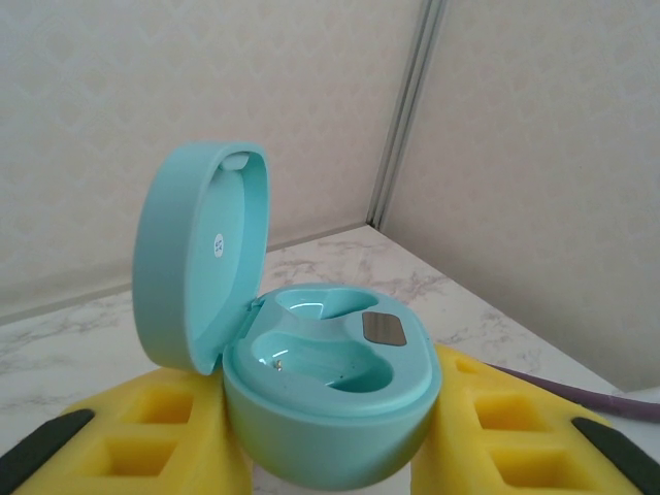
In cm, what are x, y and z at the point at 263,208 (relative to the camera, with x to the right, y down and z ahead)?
(-1.6, -1.0, 10.4)

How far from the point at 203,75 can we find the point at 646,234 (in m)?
0.706

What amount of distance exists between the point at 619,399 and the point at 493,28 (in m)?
0.739

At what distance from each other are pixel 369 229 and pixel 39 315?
0.650 metres

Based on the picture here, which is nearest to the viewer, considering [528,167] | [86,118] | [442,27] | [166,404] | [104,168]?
[166,404]

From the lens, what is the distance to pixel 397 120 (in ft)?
2.922

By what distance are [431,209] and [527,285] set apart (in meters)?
0.255

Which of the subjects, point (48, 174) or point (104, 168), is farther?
point (104, 168)

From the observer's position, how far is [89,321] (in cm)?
54.9

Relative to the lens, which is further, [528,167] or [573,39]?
[528,167]

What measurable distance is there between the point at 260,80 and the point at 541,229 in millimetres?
559

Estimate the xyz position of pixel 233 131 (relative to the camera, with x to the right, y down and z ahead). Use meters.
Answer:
(-0.148, -0.183, 0.637)

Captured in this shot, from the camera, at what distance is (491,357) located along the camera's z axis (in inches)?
25.27

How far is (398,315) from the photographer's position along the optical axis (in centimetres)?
9.3

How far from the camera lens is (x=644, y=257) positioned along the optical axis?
0.632m

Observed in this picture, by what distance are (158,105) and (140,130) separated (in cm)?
4.1

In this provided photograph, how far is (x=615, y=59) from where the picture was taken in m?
0.601

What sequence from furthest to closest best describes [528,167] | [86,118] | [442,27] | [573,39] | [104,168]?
[442,27] > [528,167] > [573,39] > [104,168] > [86,118]

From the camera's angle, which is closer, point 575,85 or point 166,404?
point 166,404

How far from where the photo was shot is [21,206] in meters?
0.494

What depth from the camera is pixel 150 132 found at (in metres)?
0.549

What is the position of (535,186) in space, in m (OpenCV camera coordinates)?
(0.379, -0.111, 0.730)

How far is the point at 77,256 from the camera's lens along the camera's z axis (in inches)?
22.60
